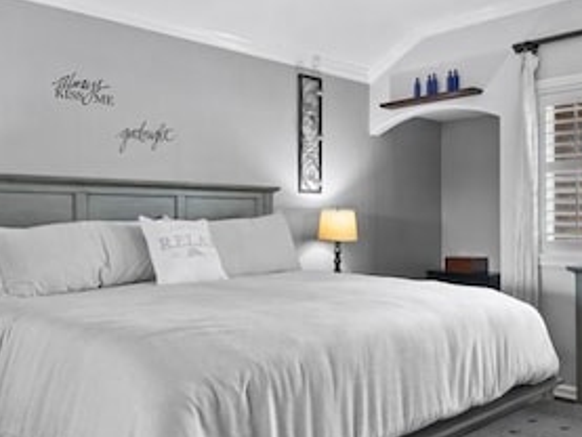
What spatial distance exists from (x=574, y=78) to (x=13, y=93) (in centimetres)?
358

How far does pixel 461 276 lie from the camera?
4.71m

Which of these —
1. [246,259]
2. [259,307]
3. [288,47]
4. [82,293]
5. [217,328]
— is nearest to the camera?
[217,328]

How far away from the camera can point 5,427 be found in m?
2.38

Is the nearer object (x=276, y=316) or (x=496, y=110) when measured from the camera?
(x=276, y=316)

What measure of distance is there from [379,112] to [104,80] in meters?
2.40

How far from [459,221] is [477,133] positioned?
0.89 meters

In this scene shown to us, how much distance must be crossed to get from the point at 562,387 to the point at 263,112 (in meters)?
3.02

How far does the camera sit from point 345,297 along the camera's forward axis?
2.76m

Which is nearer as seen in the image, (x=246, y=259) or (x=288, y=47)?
(x=246, y=259)

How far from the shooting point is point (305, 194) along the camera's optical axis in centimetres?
514

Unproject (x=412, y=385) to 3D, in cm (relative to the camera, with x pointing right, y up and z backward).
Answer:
(45, -61, -220)

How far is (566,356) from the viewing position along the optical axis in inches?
162

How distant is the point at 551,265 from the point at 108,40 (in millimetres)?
3388

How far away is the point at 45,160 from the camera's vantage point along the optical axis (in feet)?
12.8

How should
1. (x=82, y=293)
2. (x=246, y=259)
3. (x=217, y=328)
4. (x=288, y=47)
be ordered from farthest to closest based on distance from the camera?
1. (x=288, y=47)
2. (x=246, y=259)
3. (x=82, y=293)
4. (x=217, y=328)

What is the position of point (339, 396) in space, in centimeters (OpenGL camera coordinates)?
(16, -57, -196)

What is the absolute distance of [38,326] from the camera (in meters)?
2.36

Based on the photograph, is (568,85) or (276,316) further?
(568,85)

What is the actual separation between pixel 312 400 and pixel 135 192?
8.39 ft

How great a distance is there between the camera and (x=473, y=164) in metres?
5.87

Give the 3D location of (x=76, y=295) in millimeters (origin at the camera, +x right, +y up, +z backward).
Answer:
(-997, -367, -3079)

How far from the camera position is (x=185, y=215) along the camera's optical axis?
14.2 ft
